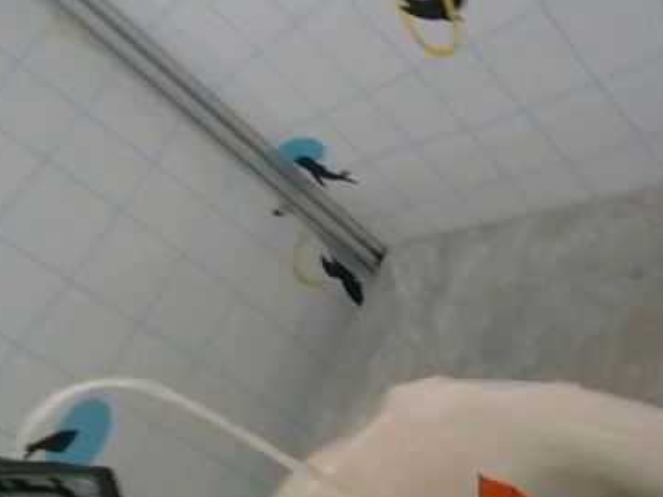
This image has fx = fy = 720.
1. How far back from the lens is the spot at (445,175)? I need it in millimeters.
770 mm
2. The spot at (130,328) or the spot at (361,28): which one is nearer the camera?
the spot at (361,28)
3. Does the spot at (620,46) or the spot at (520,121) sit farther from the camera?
the spot at (520,121)
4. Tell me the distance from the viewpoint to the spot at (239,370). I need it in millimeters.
833 mm
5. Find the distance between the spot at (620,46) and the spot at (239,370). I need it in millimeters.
528 mm
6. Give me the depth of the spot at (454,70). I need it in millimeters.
642 mm
